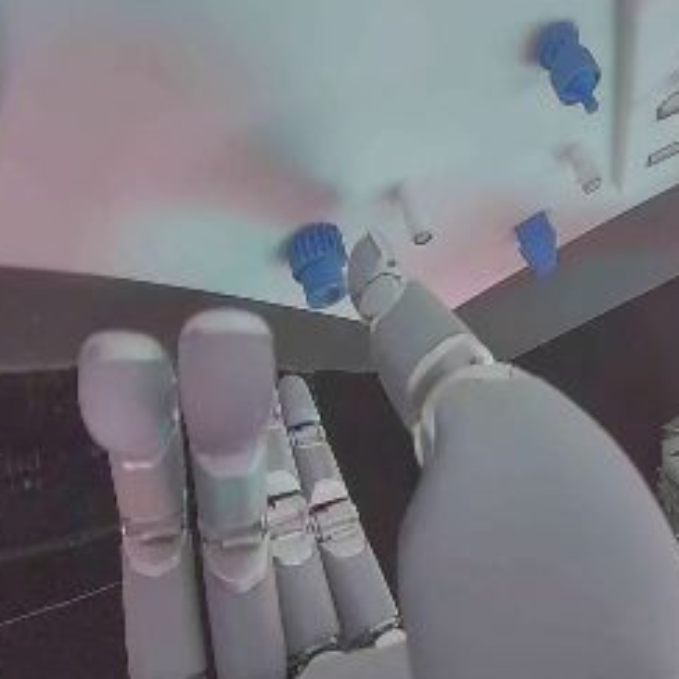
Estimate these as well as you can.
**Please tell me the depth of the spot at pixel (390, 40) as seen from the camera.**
3.3 in

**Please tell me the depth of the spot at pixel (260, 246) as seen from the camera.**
5.5 in

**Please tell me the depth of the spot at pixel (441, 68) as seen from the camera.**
3.7 in

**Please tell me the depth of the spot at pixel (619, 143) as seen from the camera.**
5.0 in

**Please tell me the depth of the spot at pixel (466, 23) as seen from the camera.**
3.2 in

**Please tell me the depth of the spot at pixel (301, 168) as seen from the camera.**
4.5 in

